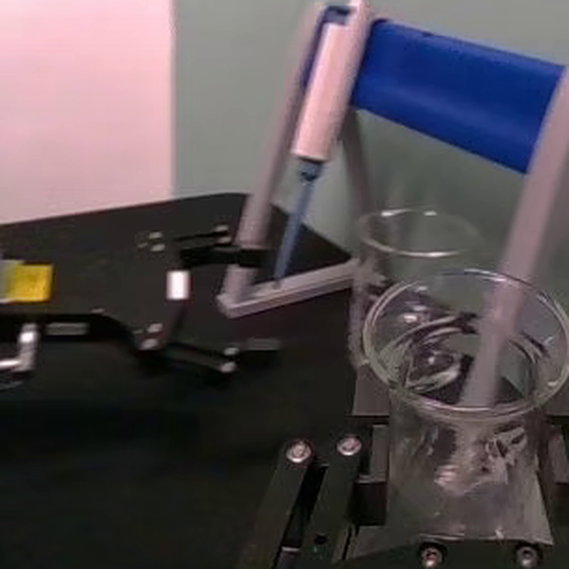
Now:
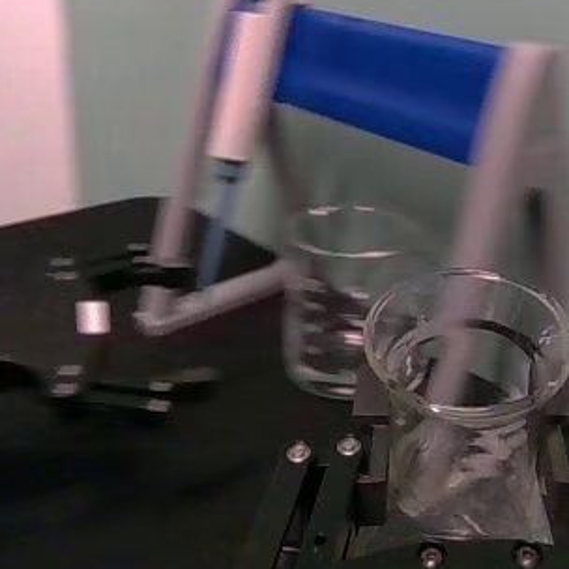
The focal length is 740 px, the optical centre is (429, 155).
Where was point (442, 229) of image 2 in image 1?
[504, 237]
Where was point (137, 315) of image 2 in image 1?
[219, 297]
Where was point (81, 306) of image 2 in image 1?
[169, 275]
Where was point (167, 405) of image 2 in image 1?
[233, 366]
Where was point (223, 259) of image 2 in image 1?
[298, 251]
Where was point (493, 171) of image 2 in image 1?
[547, 181]
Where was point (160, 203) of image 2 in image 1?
[246, 198]
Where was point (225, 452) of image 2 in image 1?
[286, 423]
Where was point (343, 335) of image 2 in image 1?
hidden
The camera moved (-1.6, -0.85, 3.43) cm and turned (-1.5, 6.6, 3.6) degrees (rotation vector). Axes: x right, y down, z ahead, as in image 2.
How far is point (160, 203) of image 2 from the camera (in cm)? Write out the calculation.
Same point in image 1: (246, 198)
Lens distortion: small
Without the rotation = (246, 198) rotated by (1.5, -6.6, -3.6) degrees = (155, 194)
Disparity in y = 194 − 203 = -9 px, too small to triangulate
Estimated depth ≈ 82.5 cm
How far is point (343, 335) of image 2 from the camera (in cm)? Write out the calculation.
Same point in image 1: hidden, so can't triangulate
Estimated depth ≈ 51.5 cm
